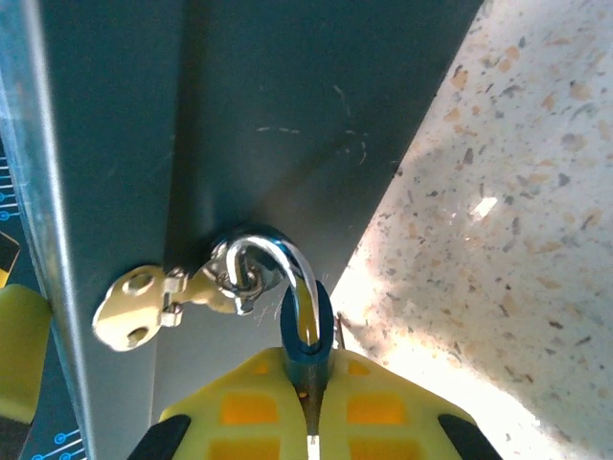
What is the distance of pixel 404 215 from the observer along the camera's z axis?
9.6 centimetres

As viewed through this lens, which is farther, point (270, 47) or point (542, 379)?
point (542, 379)

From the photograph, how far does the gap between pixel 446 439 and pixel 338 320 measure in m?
0.070

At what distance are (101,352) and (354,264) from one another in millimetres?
70

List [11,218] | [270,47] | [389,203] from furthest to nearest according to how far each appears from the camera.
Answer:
[11,218]
[389,203]
[270,47]

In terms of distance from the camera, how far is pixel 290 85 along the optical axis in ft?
0.202

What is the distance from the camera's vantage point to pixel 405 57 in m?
0.070

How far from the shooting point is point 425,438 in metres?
0.057

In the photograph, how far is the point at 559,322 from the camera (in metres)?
0.072

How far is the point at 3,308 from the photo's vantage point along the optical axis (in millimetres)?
114

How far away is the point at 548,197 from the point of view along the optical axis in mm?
70

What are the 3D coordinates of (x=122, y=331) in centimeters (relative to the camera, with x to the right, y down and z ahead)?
(-3.6, 1.9, 7.3)

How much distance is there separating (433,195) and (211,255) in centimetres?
5.3

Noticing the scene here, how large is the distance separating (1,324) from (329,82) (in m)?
0.119

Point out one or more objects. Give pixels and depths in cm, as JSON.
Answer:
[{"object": "shackle", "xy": [287, 264], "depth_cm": 7.0}, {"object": "padlock", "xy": [306, 326], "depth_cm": 7.2}, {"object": "tin", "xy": [287, 115], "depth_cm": 6.5}, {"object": "silvery hasp", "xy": [139, 311], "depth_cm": 7.2}]

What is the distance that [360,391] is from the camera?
72 mm

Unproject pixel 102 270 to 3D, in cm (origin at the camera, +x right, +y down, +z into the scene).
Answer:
(-3.5, 0.6, 6.3)

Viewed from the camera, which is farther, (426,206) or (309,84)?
(426,206)
